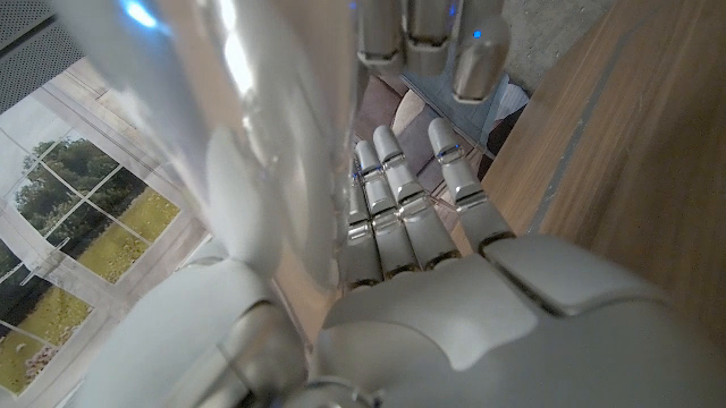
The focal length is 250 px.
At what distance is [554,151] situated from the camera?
32.6cm

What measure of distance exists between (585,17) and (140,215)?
955mm

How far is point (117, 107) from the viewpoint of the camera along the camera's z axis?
1.626ft

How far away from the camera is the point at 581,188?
0.756 ft

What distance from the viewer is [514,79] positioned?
670 mm

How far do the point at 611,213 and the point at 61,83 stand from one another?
884mm

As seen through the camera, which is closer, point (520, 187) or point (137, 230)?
point (520, 187)

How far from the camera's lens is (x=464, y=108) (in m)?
0.629

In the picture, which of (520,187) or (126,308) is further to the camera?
(126,308)

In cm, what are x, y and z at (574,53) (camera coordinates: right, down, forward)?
(44.1, -29.4, 51.3)

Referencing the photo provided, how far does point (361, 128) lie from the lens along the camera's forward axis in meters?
0.609

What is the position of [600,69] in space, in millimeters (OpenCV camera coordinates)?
(342, -183, 355)

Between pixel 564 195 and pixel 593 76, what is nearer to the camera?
pixel 564 195

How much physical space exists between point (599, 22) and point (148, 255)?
3.111 feet

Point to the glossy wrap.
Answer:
(227, 170)

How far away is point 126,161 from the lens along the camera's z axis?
1.542 feet

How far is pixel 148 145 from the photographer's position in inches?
19.17

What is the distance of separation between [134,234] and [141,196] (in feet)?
0.209
